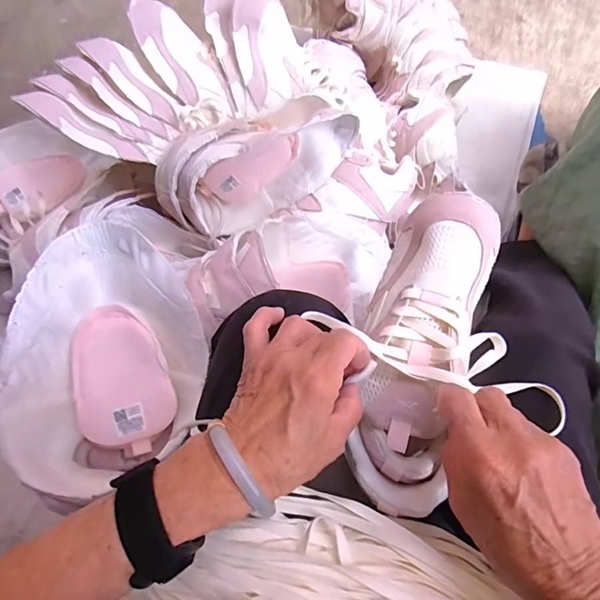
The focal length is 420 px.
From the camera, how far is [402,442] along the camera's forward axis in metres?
0.320

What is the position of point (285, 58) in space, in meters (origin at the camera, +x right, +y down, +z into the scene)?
(-0.019, -0.313, 0.546)

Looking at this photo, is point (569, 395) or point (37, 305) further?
point (37, 305)

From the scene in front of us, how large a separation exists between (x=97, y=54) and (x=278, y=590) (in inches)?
21.78

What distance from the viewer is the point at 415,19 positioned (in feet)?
2.357

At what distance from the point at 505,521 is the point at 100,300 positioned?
35.2 centimetres

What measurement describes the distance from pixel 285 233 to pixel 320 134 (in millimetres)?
132

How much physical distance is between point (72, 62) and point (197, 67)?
0.142 metres

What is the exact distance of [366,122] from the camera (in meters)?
0.678

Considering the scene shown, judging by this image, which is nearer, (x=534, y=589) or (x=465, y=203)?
(x=534, y=589)

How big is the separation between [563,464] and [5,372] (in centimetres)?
39.8

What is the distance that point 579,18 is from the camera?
0.897 meters

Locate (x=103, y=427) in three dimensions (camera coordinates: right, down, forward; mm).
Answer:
(-174, 113, 374)

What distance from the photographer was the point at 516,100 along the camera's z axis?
2.749 feet

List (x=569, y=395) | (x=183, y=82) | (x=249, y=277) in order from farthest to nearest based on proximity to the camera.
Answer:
(x=183, y=82) > (x=249, y=277) > (x=569, y=395)

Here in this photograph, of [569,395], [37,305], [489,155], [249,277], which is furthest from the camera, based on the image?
[489,155]

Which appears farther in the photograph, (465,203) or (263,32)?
(263,32)

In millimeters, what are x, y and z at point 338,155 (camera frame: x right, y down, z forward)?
(49, -184, 535)

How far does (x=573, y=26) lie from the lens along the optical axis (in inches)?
35.30

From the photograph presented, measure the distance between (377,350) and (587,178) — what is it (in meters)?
0.372

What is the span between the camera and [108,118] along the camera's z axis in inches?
19.27

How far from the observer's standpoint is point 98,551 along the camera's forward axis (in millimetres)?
212

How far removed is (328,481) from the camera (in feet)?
1.186
